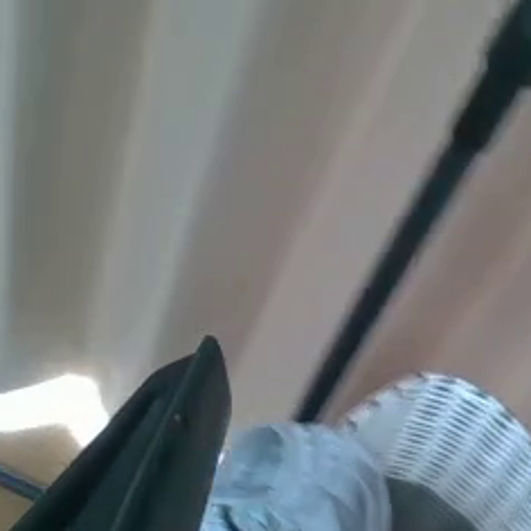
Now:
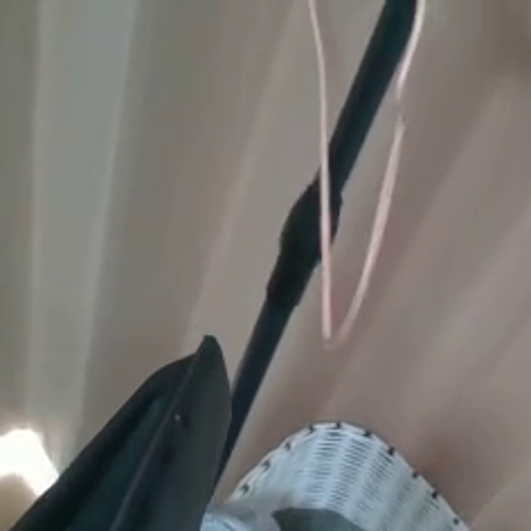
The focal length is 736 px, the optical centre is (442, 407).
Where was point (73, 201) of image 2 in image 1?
[186, 80]
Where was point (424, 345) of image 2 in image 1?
out of view
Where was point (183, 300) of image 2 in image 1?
[288, 220]
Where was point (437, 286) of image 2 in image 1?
out of view
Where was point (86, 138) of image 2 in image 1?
out of view
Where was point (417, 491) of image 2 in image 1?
out of view
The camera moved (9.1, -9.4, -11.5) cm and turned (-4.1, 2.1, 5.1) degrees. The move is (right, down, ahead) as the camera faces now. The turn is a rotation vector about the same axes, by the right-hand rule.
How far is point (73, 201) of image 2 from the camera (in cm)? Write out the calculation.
Same point in image 1: (186, 80)
Lens distortion: small
With the camera's turn undone = (186, 80) rotated by (4.1, -2.1, -5.1) degrees = (114, 36)
Disparity in y = 36 - 201 = -165 px
Pixels from centre = 36 - 407 = -371 px
Depth = (focal length * move down - pixels from centre * move ahead) / disparity = (736 * (-9.4) - (-371) * (-11.5)) / (-165) = (-6918.4 - 4266.5) / (-165) = -11184.9 / (-165) = 67.8 cm
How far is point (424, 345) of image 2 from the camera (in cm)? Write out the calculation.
Same point in image 1: out of view, so can't triangulate
Estimated depth ~ 80.6 cm
